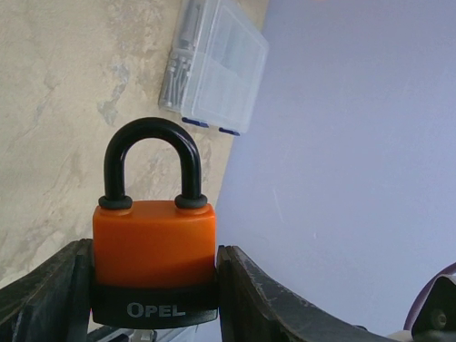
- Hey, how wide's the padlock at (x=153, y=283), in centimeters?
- 4.0 cm wide.
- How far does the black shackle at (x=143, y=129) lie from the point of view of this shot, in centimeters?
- 12.3 cm, roughly.
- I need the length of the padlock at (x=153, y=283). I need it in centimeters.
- It's 6.8 cm long.
